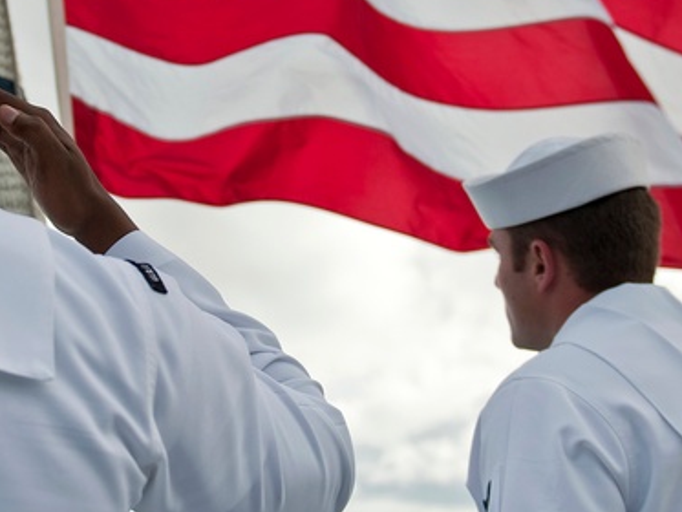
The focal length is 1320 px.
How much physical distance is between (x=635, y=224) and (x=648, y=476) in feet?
2.32

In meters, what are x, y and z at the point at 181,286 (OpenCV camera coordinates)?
(-0.20, 0.04, 1.61)

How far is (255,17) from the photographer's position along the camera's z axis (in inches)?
161

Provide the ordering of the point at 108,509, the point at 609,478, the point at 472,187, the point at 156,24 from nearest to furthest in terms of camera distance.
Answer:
the point at 108,509 → the point at 609,478 → the point at 472,187 → the point at 156,24

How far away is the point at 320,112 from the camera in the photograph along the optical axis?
410 cm

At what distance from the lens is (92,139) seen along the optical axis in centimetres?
379

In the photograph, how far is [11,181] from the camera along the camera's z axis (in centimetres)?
290

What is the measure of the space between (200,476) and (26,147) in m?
0.55

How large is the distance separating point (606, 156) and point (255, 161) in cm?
136

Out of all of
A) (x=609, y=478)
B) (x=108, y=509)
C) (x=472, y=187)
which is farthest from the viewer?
(x=472, y=187)

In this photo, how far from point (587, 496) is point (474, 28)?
243 centimetres

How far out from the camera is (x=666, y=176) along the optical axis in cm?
428

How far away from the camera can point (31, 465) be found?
45.3 inches

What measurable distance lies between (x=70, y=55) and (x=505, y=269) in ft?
5.29

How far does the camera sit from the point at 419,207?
4165mm

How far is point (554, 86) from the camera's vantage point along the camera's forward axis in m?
4.30

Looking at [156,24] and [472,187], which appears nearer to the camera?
[472,187]

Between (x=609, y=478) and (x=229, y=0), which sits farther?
(x=229, y=0)

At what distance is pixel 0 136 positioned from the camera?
1.67m

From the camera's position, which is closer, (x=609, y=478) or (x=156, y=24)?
(x=609, y=478)

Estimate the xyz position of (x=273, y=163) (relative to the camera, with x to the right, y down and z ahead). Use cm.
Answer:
(-21, -28, 402)

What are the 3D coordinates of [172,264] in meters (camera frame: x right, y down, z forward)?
(-0.21, 0.01, 1.61)

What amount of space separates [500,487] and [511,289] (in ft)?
2.37
